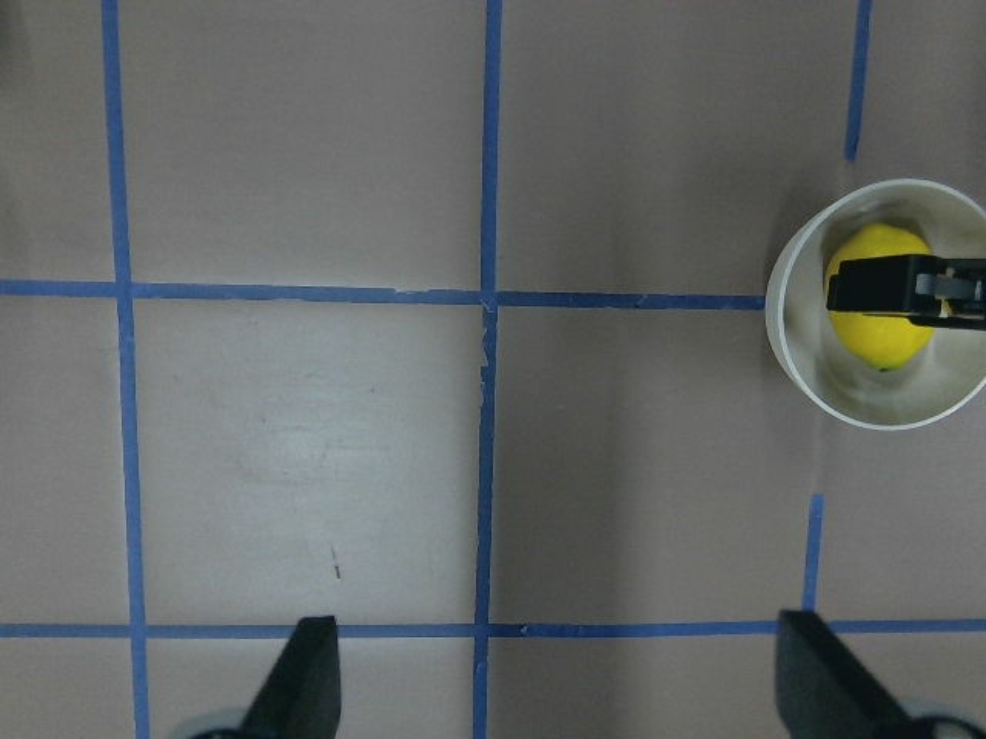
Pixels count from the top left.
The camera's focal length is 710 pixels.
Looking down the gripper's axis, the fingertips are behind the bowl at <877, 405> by 312 millimetres.
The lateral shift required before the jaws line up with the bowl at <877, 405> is 234 millimetres right.
